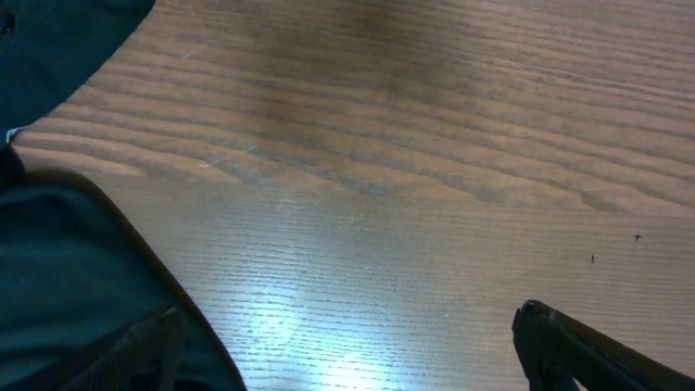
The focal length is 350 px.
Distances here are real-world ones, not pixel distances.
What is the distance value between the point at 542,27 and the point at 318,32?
15.6cm

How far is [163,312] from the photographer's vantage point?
0.283ft

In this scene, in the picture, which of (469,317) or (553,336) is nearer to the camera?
(553,336)

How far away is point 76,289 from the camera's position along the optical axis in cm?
22.1

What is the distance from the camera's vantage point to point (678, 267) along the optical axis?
0.265 metres

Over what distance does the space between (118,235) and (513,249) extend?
10.43 inches

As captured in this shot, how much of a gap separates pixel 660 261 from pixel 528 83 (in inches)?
6.68

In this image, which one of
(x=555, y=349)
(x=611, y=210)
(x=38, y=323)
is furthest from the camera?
(x=611, y=210)

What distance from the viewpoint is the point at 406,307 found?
0.248 meters

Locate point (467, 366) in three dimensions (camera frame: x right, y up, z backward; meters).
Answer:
(0.085, -0.124, -0.255)

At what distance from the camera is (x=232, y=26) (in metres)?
0.226

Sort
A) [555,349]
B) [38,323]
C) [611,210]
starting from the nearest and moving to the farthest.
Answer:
[555,349]
[38,323]
[611,210]

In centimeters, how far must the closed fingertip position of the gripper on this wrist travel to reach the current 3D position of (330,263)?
14.7

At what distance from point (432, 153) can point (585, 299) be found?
0.160 meters

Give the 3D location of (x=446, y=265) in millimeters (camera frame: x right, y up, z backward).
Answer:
(68, -49, -249)

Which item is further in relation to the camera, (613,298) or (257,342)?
(613,298)

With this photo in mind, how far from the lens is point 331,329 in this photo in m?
0.244

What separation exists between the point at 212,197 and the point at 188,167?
0.080 feet

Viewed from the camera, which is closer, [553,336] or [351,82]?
[553,336]

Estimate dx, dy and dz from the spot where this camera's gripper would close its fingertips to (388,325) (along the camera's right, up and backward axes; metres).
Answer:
(0.028, -0.057, -0.152)

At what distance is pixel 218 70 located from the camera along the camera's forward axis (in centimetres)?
22.7

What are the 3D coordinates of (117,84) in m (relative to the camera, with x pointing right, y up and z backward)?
(-0.148, 0.071, -0.222)

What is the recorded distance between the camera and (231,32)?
0.743ft

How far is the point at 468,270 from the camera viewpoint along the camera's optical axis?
250mm

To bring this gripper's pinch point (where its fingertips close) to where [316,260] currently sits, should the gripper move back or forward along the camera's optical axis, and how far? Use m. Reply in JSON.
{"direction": "forward", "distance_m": 0.145}

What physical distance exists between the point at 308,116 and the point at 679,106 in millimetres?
270

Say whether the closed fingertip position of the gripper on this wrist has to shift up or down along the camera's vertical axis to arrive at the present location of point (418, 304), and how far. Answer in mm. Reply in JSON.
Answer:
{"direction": "down", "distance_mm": 43}
